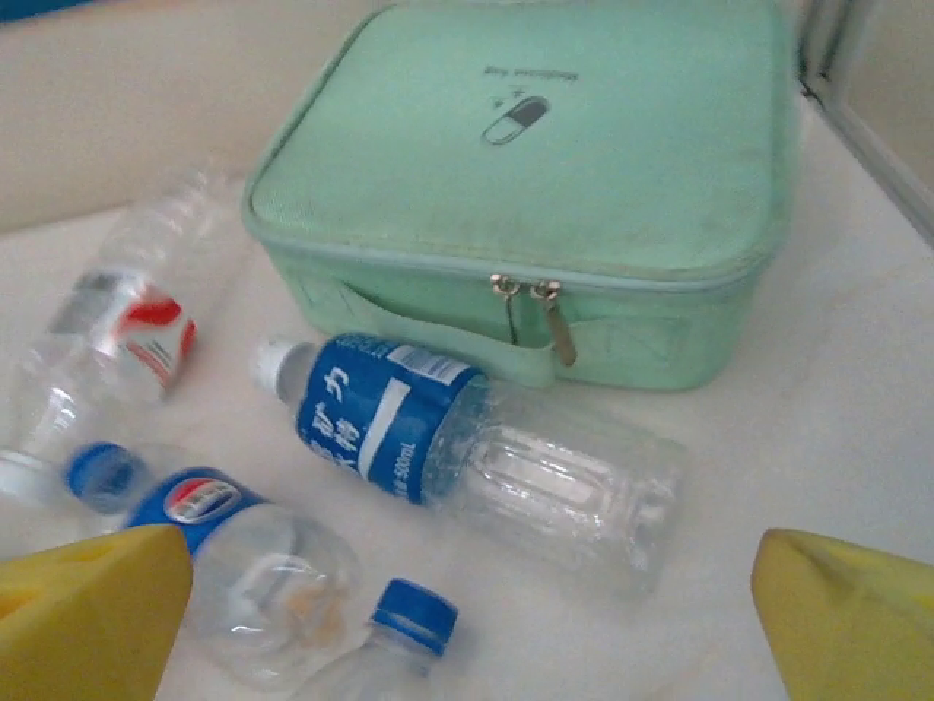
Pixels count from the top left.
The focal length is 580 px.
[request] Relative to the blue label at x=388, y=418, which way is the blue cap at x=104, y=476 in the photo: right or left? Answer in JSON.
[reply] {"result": "left"}
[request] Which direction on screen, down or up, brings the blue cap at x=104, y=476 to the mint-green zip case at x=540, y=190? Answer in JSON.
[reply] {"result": "up"}
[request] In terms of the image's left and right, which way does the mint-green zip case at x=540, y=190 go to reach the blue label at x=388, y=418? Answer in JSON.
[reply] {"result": "left"}
